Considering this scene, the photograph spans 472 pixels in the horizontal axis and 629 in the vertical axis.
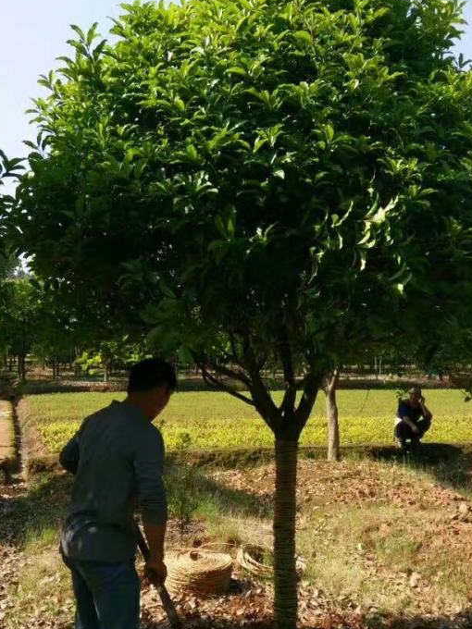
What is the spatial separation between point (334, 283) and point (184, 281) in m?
0.83

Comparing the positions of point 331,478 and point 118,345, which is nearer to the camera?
point 118,345

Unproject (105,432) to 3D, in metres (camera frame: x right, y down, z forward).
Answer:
(-0.72, 0.65, 3.75)

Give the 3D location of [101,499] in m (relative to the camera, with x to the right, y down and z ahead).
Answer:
(-0.73, 1.01, 3.68)

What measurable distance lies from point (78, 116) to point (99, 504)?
8.10 ft

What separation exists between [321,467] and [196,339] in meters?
9.38

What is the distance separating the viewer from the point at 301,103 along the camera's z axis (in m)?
3.92

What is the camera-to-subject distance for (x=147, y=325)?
4489mm

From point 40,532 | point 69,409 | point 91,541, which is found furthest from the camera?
point 69,409

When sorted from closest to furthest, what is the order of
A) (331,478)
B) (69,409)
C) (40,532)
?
(40,532) → (331,478) → (69,409)

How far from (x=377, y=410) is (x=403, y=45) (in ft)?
87.1

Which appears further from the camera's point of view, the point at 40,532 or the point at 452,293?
the point at 40,532

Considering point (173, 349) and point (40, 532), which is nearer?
point (173, 349)

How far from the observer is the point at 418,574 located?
6952 millimetres

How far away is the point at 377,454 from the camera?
14585mm

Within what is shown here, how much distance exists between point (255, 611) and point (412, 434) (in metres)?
9.42

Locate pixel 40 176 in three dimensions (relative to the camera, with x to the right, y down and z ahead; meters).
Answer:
(-1.17, -0.82, 4.19)

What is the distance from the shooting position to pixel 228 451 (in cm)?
1414

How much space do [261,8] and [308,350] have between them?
2053 millimetres

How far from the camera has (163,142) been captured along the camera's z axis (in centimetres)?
394

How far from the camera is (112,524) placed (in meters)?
3.66

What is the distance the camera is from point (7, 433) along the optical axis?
21769 mm

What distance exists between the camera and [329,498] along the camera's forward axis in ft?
34.5
